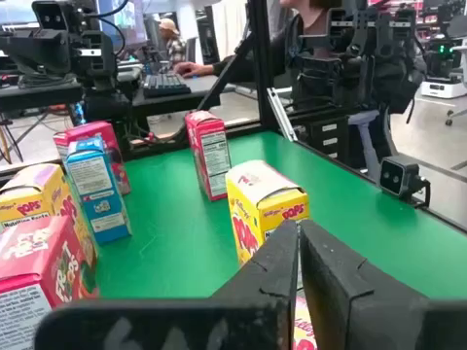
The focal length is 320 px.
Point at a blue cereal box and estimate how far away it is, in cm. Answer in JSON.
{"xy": [88, 164], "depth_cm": 36.2}
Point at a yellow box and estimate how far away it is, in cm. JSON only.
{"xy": [268, 199], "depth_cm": 21.8}
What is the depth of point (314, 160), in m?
0.60
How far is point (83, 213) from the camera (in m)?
0.44
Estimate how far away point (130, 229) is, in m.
0.43
